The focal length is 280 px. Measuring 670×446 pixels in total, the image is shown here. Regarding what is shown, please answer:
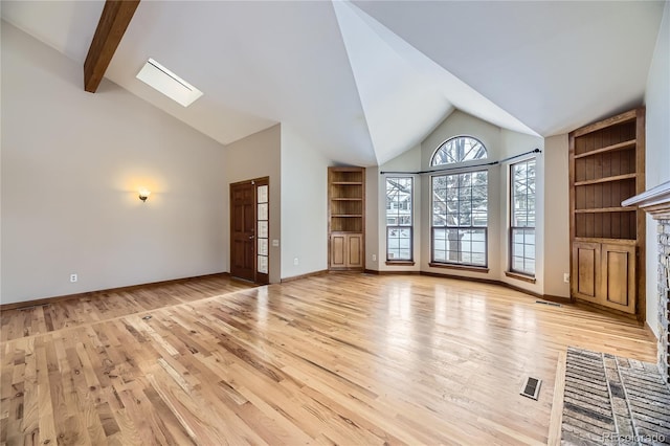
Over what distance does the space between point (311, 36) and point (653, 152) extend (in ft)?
12.4

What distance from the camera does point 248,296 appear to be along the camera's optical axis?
4496 millimetres

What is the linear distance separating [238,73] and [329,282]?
12.4ft

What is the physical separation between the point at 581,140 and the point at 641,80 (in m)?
1.01

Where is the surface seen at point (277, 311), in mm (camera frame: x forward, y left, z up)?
(3734, 748, -1159)

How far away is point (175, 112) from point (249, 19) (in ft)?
10.1

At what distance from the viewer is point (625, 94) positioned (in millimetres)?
3111

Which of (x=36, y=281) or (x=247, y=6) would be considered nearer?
(x=247, y=6)

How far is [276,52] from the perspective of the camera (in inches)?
144

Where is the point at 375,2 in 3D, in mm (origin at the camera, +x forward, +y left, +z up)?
(2682, -379, 2074)

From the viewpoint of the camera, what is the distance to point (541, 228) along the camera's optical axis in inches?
168

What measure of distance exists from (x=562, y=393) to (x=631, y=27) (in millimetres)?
3016

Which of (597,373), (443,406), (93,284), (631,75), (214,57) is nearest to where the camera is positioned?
(443,406)

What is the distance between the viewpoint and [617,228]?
3.67 m

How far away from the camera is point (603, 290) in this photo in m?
3.55

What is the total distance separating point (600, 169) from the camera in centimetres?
378

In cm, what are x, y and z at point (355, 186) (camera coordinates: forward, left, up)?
(651, -47, 82)

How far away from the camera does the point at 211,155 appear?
619 cm

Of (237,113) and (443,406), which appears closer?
(443,406)

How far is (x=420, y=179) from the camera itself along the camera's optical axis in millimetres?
6160

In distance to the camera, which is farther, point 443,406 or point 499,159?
point 499,159

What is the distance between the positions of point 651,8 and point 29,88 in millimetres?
7344

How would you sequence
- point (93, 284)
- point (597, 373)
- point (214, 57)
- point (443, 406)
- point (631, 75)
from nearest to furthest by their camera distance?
point (443, 406), point (597, 373), point (631, 75), point (214, 57), point (93, 284)
